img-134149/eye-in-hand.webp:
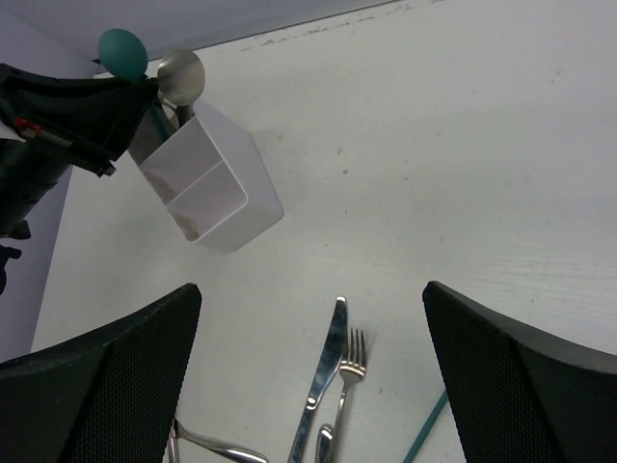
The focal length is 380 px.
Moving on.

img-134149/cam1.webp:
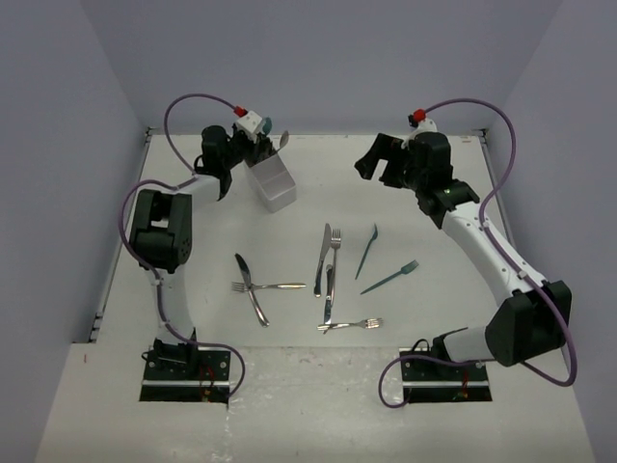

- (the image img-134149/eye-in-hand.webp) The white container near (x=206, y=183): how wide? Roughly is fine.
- Approximately 0.14 metres.
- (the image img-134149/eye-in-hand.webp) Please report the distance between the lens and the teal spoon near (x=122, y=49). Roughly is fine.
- Maybe 0.34 metres.
